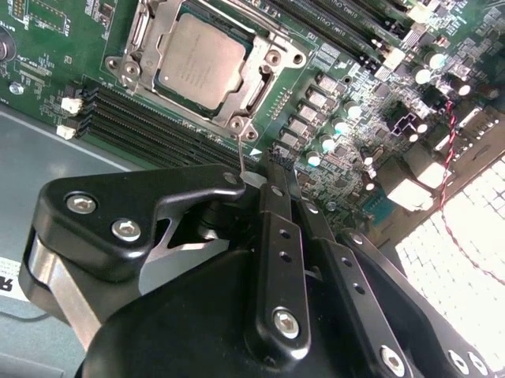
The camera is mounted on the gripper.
Q: Measure the width of the cpu from the image.
A: 4.4 centimetres
Q: From the cover near (x=257, y=83), how far is the cpu near (x=201, y=59)?
A: 3.4 centimetres
Q: Checking: how far is the cover from my camera right now?
A: 18.1 centimetres
Q: What's the range from the camera to the cpu?
A: 17.4 centimetres
